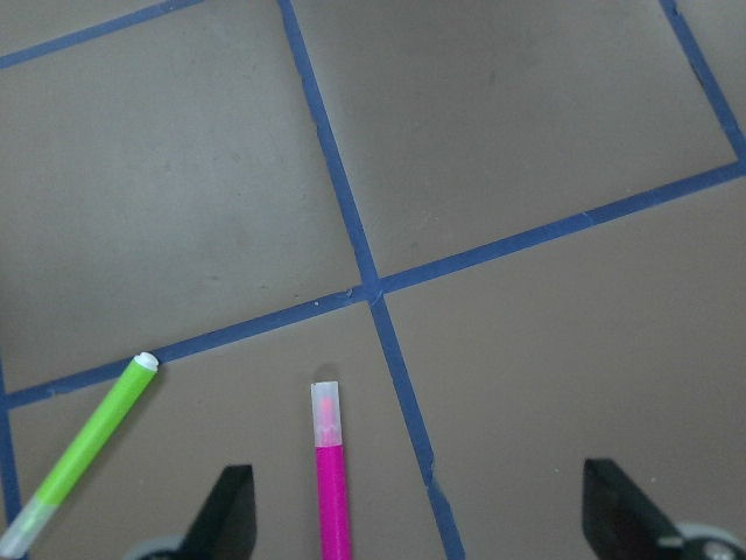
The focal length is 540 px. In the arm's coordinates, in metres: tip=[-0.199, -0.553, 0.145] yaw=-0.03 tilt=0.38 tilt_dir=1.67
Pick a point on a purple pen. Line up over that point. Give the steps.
Purple pen: at (324, 393)
Going straight down, the gripper lands at: (414, 455)
Gap right in the picture ≈ -0.050 m
Gap up in the picture ≈ 0.035 m
Picture right, in the arm's axes = (cos(yaw), sin(yaw)) = (cos(-0.03), sin(-0.03)) = (1.000, -0.030)
Picture up, in the arm's axes = (-sin(yaw), cos(yaw)) = (0.030, 1.000)
Move = gap right × picture right + gap up × picture up = -0.050 × (1.000, -0.030) + 0.035 × (0.030, 1.000) = (-0.049, 0.037) m
Target = tip + move = (-0.199, -0.553) + (-0.049, 0.037) = (-0.248, -0.516) m
Distance to move = √((-0.049)² + 0.037²) = 0.061 m
Lined up before the move (within 0.02 m)? 0.061 ≥ 0.02, so no
